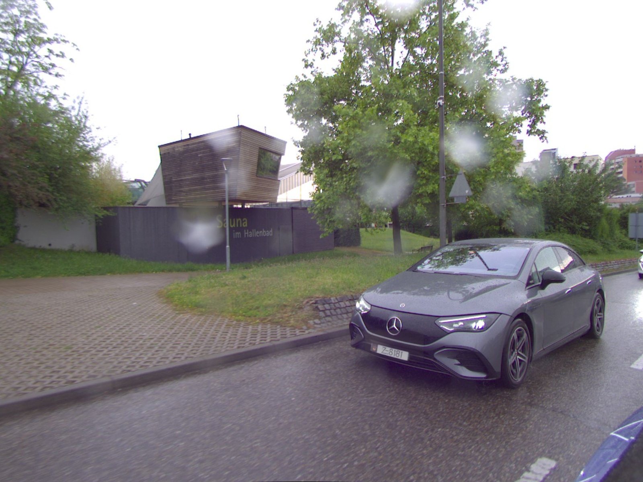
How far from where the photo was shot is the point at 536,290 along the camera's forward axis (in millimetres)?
4644

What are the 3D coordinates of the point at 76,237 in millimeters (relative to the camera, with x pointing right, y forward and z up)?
(-11929, 18862, 157)

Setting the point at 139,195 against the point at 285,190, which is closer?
the point at 139,195

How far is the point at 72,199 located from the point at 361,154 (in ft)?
43.1

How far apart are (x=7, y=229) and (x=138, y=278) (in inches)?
238

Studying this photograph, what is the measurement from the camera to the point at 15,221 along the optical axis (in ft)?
54.0

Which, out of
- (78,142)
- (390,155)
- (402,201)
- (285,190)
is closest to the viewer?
(390,155)

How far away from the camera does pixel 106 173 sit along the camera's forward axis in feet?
68.9

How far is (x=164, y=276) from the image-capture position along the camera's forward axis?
1425 centimetres

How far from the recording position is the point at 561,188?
21.1 m

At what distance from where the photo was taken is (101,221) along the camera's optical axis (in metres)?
19.1

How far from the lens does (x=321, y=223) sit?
17115 millimetres

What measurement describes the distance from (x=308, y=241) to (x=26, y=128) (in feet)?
63.0

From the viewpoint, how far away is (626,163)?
22161 mm

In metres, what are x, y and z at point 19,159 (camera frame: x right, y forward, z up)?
(-11.32, 14.44, 2.95)

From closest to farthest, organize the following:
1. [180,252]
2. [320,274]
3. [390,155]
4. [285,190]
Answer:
[320,274] → [390,155] → [180,252] → [285,190]

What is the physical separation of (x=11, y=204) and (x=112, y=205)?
5899 mm

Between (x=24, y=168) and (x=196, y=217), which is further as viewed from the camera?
(x=196, y=217)

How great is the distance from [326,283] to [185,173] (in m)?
17.5

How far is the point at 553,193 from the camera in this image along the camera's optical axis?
21.9 m

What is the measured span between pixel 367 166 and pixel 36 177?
12695 mm

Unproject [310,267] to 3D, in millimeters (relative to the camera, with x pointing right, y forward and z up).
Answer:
(-318, 11041, -700)

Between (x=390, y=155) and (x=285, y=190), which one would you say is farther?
(x=285, y=190)
